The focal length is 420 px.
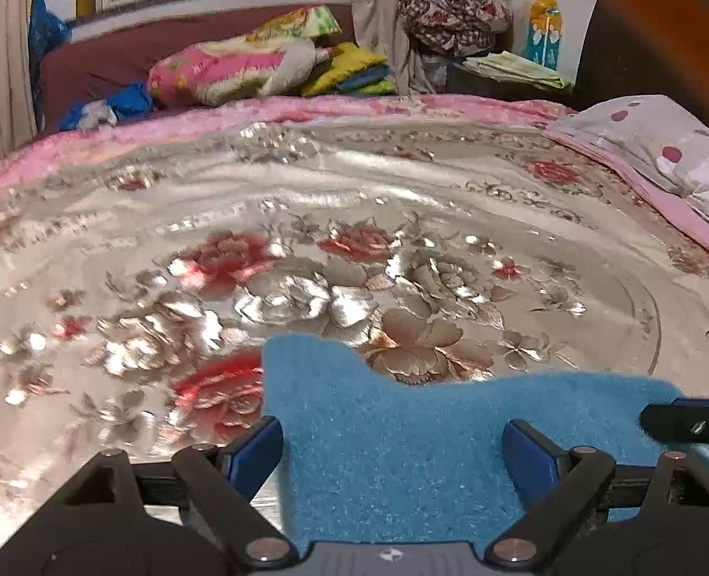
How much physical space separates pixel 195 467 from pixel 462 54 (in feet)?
6.225

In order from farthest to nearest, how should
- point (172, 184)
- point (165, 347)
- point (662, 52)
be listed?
point (662, 52)
point (172, 184)
point (165, 347)

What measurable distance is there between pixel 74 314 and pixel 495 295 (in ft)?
1.220

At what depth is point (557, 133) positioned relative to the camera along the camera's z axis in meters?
0.797

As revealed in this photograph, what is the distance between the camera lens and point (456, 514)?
0.407 feet

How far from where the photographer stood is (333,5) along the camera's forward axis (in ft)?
5.465

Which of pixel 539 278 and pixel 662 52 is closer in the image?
pixel 539 278

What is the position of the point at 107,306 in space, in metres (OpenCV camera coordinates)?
(-0.217, 0.012, 0.324)

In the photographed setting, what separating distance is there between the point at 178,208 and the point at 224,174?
3.94 inches

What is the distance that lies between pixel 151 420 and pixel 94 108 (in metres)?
1.766

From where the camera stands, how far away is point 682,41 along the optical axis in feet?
2.511

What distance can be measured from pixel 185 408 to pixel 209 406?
0.016 metres

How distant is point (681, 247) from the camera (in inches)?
18.89

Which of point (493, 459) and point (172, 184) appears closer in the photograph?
point (493, 459)

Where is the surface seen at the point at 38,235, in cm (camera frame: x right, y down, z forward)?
(-40.0, -7.7, 41.8)

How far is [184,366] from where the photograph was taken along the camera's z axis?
0.270 m

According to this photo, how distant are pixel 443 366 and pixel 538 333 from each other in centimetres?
9.0

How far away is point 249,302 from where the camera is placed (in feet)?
1.087

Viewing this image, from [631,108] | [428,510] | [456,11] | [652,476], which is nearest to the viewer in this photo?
[652,476]

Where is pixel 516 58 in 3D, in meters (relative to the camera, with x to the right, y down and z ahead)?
(0.616, -0.931, 1.408)

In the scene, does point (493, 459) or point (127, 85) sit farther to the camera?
point (127, 85)

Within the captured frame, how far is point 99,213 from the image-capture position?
1.529 feet

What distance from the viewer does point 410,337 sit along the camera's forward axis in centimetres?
30.4
